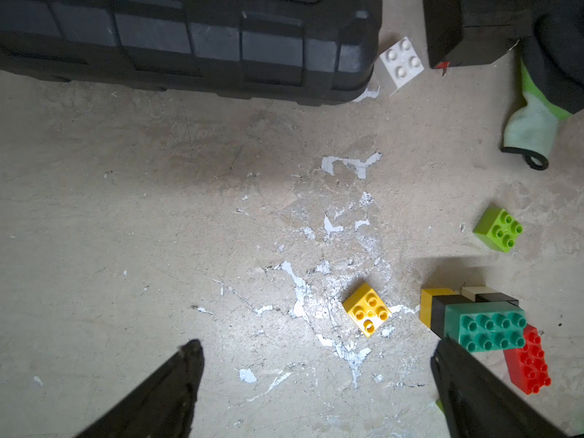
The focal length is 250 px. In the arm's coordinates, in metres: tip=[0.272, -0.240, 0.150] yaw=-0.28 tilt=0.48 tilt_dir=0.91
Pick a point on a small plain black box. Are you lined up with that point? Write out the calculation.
Small plain black box: pixel (462, 34)
Spot straight below the gripper: (296, 268)
Error right in the picture ≈ 0.133 m
Error up in the picture ≈ 0.187 m
Picture right, in the arm's axes = (cos(yaw), sin(yaw)) = (cos(-0.28), sin(-0.28)) = (0.961, -0.276)
Picture up, in the arm's axes = (-sin(yaw), cos(yaw)) = (0.276, 0.961)
Move = error right × picture right + error up × picture up = 0.133 × (0.961, -0.276) + 0.187 × (0.276, 0.961) = (0.179, 0.143) m
New position = tip + move = (0.272, -0.240) + (0.179, 0.143) = (0.451, -0.097) m
Distance to move = √(0.179² + 0.143²) = 0.229 m
Lined up (within 0.02 m)? 0.229 ≥ 0.02, so no
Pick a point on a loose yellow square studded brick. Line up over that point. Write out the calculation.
Loose yellow square studded brick: pixel (367, 309)
Spot straight below the gripper: (296, 268)
Error right in the picture ≈ 0.064 m
Error up in the picture ≈ -0.035 m
Picture right, in the arm's axes = (cos(yaw), sin(yaw)) = (cos(-0.28), sin(-0.28)) = (0.961, -0.276)
Picture up, in the arm's axes = (-sin(yaw), cos(yaw)) = (0.276, 0.961)
Move = error right × picture right + error up × picture up = 0.064 × (0.961, -0.276) + (-0.035) × (0.276, 0.961) = (0.052, -0.051) m
New position = tip + move = (0.272, -0.240) + (0.052, -0.051) = (0.324, -0.291) m
Distance to move = √(0.052² + (-0.051)²) = 0.073 m
Lined up before moving (within 0.02 m)? 0.073 ≥ 0.02, so no
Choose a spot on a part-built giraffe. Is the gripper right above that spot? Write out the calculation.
Part-built giraffe: pixel (484, 330)
Spot straight below the gripper: (296, 268)
Error right in the picture ≈ 0.154 m
Error up in the picture ≈ -0.043 m
Picture right, in the arm's axes = (cos(yaw), sin(yaw)) = (cos(-0.28), sin(-0.28)) = (0.961, -0.276)
Picture up, in the arm's axes = (-sin(yaw), cos(yaw)) = (0.276, 0.961)
Move = error right × picture right + error up × picture up = 0.154 × (0.961, -0.276) + (-0.043) × (0.276, 0.961) = (0.136, -0.084) m
New position = tip + move = (0.272, -0.240) + (0.136, -0.084) = (0.408, -0.324) m
Distance to move = √(0.136² + (-0.084)²) = 0.160 m
Lined up (within 0.02 m)? 0.160 ≥ 0.02, so no
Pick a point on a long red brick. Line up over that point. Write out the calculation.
Long red brick: pixel (529, 364)
Spot straight below the gripper: (296, 268)
Error right in the picture ≈ 0.246 m
Error up in the picture ≈ -0.102 m
Picture right, in the arm's axes = (cos(yaw), sin(yaw)) = (cos(-0.28), sin(-0.28)) = (0.961, -0.276)
Picture up, in the arm's axes = (-sin(yaw), cos(yaw)) = (0.276, 0.961)
Move = error right × picture right + error up × picture up = 0.246 × (0.961, -0.276) + (-0.102) × (0.276, 0.961) = (0.208, -0.166) m
New position = tip + move = (0.272, -0.240) + (0.208, -0.166) = (0.480, -0.406) m
Distance to move = √(0.208² + (-0.166)²) = 0.266 m
Lined up before moving (within 0.02 m)? 0.266 ≥ 0.02, so no
